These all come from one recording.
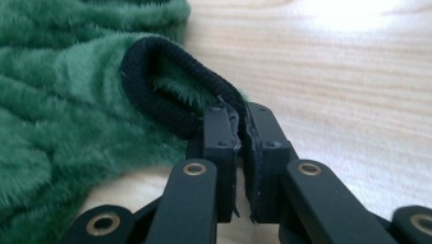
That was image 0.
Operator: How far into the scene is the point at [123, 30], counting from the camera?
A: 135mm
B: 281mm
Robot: A: 135mm
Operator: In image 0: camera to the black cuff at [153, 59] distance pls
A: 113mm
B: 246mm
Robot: A: 113mm
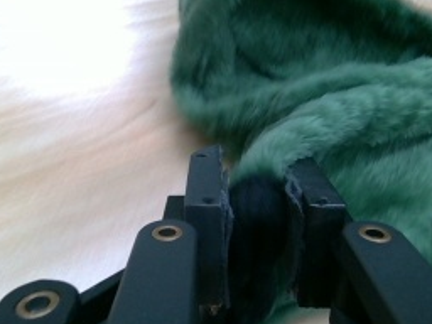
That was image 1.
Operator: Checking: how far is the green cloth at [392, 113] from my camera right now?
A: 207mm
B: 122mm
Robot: B: 122mm
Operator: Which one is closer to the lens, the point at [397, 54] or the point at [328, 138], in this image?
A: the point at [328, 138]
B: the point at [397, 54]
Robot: A: the point at [328, 138]
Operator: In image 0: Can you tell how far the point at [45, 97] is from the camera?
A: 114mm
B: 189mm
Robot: A: 114mm
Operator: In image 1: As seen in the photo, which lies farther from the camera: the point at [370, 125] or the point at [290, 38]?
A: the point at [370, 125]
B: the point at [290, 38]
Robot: B: the point at [290, 38]
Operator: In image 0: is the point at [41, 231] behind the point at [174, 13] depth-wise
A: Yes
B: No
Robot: B: No
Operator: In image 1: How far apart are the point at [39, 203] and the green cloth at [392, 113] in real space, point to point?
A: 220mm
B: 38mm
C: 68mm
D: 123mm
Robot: D: 123mm
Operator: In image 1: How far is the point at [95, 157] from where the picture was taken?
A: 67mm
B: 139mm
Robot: B: 139mm
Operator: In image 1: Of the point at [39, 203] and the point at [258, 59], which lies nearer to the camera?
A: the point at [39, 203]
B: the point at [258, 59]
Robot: A: the point at [39, 203]
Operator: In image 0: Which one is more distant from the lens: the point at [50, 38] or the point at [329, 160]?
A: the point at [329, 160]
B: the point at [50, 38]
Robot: B: the point at [50, 38]
